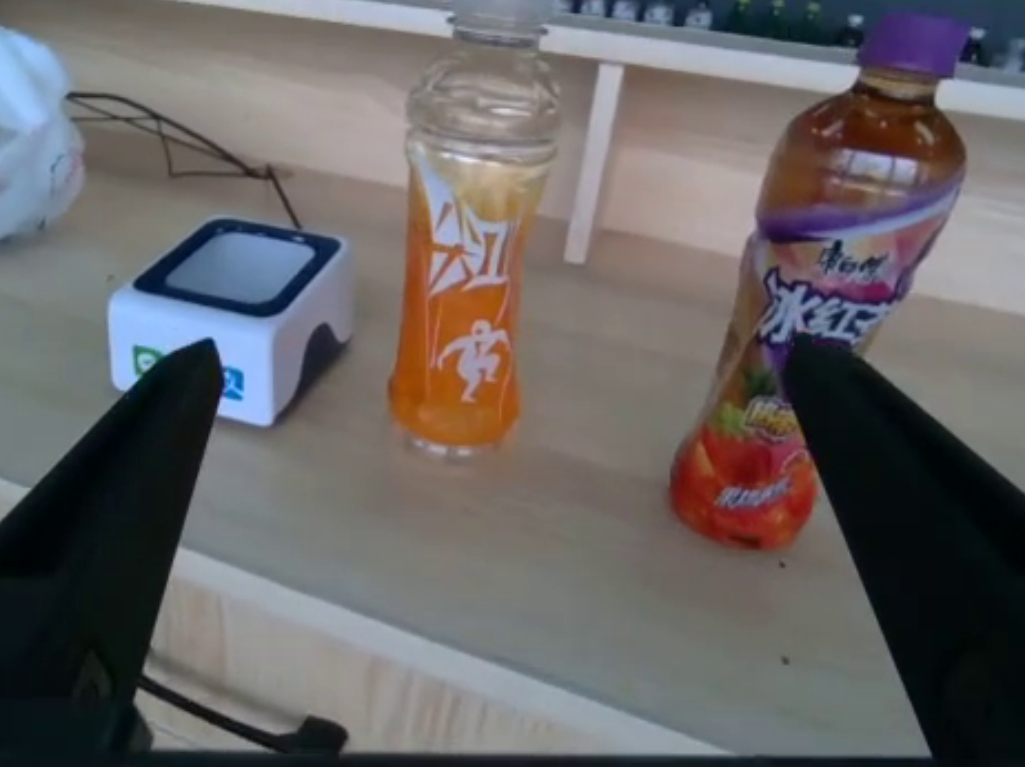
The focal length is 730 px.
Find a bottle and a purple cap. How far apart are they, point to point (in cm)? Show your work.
Bottle: pixel (868, 158), depth ~ 22.1 cm
Purple cap: pixel (912, 43), depth ~ 21.4 cm
Gap in the image plane ~ 3.3 cm
Depth gap = 22.1 - 21.4 = 0.7 cm
Total distance = sqrt(gap in the image plane**2 + depth gap**2) = sqrt(3.3**2 + 0.7**2) = 3.4 cm
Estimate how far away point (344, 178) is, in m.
0.721
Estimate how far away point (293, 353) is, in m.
0.365
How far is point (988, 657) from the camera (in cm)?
7.4
